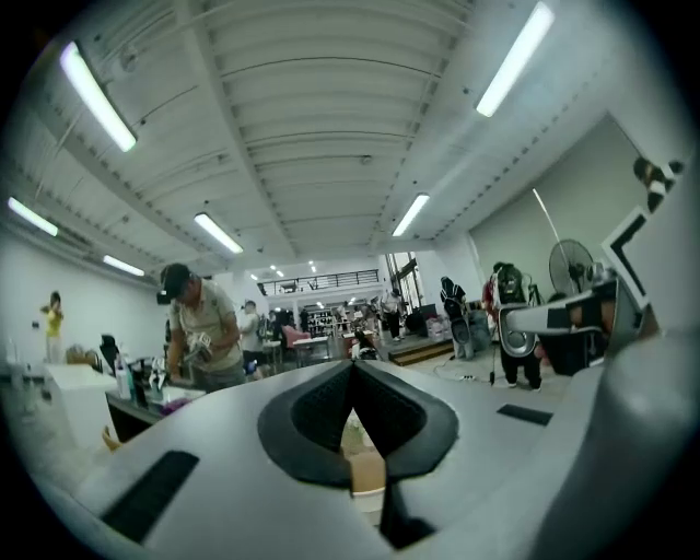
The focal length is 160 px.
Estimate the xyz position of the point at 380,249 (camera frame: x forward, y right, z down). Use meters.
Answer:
(4.136, 0.756, -0.712)

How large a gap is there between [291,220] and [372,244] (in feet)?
6.512

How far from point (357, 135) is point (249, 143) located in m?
1.107

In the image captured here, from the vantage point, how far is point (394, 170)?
1.931m

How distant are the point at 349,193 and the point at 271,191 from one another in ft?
3.614

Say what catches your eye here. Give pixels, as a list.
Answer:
- cap [175,278]

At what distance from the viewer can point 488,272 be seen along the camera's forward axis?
9.491 ft

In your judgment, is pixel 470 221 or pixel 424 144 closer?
pixel 424 144

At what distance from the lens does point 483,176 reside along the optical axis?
202.1 cm

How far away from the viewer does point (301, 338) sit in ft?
12.217

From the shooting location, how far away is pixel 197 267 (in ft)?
10.626

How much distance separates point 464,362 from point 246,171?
13.301 feet

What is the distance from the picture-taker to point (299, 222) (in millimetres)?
2779

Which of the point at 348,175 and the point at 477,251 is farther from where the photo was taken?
the point at 477,251

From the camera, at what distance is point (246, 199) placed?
6.444 ft

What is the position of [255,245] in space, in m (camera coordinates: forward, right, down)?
(3.190, -2.022, -0.685)

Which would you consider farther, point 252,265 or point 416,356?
point 252,265

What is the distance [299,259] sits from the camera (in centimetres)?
392.9
